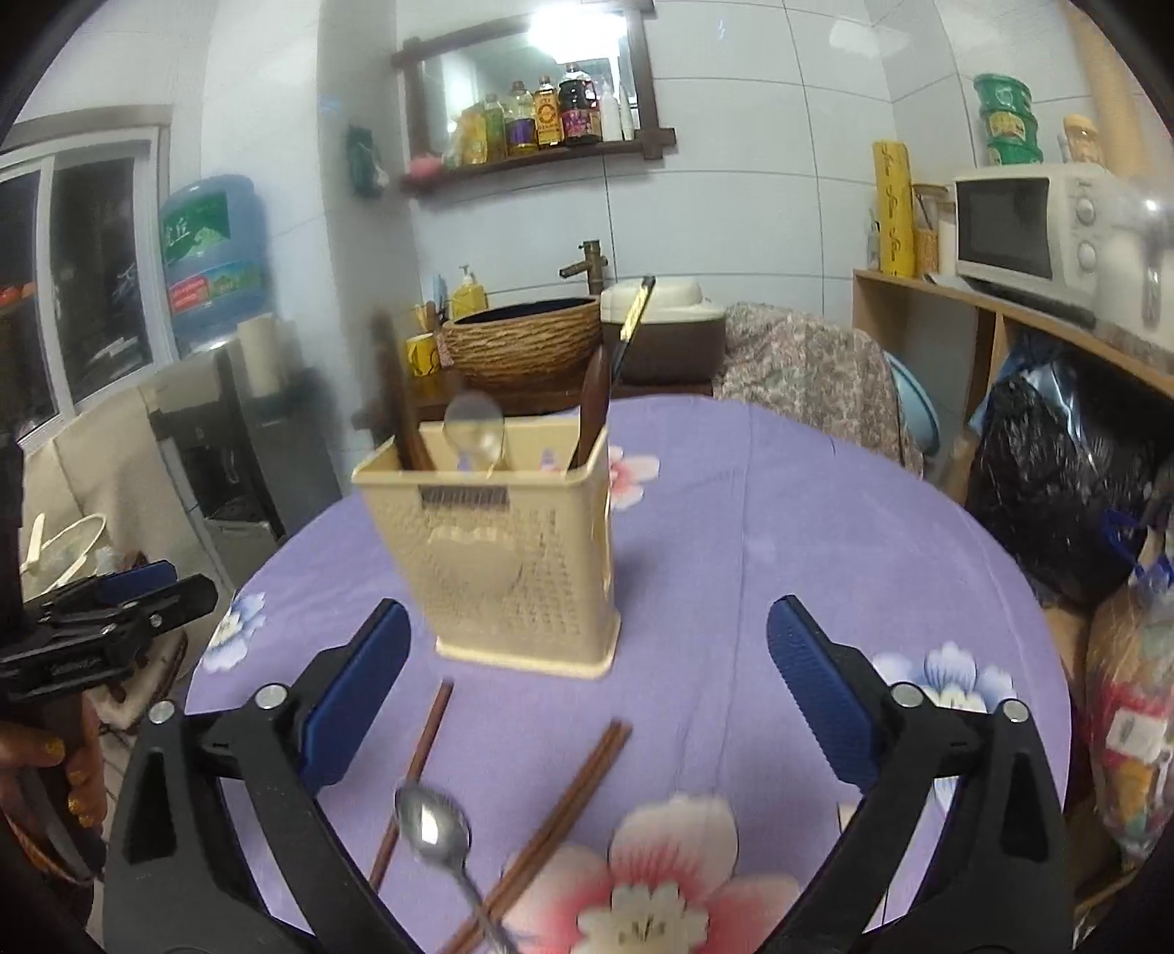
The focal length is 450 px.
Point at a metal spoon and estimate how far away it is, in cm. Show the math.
Position in the image: (475, 422)
Edge pixels: (458, 451), (499, 405)
Size in pixels = sqrt((499 - 458)^2 + (451 - 405)^2) = 62 px
Real size ≈ 3.8 cm
Distance = focal length * real size / size in pixels = 450 * 3.8 / 62 = 27.6 cm
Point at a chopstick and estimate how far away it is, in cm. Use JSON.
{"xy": [552, 833], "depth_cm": 17.8}
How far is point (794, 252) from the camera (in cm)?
104.0
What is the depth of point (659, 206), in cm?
104.0
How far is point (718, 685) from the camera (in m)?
0.257
